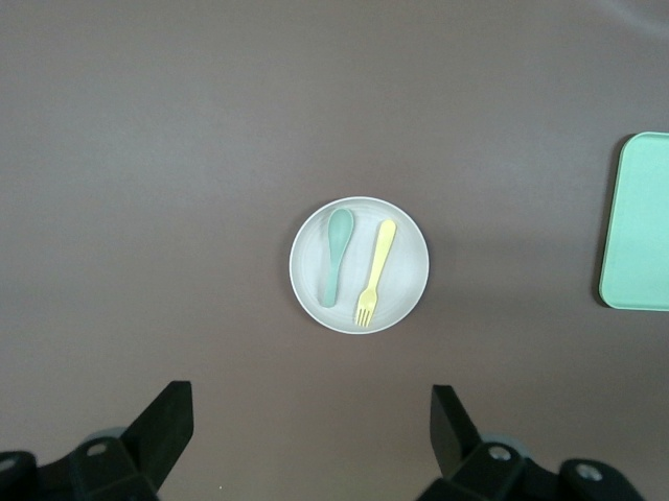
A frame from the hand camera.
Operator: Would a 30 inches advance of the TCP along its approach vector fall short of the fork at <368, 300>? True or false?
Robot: false
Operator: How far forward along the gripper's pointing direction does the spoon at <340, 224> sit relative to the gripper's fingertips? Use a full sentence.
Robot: The forward distance from the fingertips along the gripper's axis to the spoon at <340, 224> is 42.2 centimeters.
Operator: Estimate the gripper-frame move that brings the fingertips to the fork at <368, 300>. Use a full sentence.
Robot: Move the gripper 5.5 centimeters to the right, 4.3 centimeters down and 43.5 centimeters forward.
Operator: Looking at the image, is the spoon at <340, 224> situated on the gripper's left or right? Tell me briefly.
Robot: The spoon at <340, 224> lies to the gripper's right.
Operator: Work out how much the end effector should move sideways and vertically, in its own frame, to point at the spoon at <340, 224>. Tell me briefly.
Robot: Go 1.3 centimeters to the right and 6.8 centimeters up.
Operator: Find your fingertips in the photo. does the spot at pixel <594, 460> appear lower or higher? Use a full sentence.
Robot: In the photo, the spot at pixel <594, 460> appears lower than the fingertips.
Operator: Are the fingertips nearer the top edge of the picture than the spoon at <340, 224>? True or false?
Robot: False.
